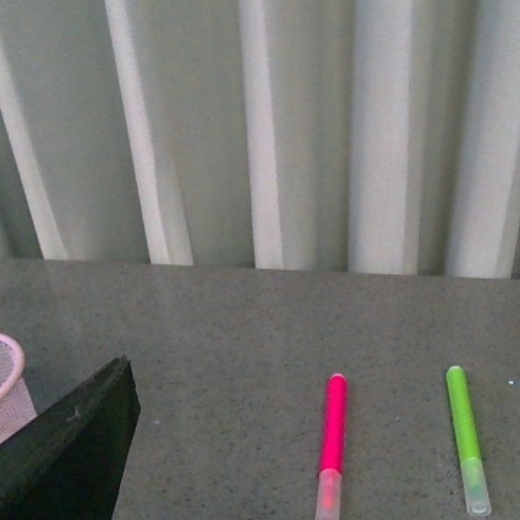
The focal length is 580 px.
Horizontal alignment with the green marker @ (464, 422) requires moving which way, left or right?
right
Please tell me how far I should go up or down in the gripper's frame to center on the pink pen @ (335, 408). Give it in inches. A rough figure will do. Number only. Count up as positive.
-10
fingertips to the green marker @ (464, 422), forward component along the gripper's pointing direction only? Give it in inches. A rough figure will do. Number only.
9
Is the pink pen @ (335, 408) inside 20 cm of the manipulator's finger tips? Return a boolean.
False
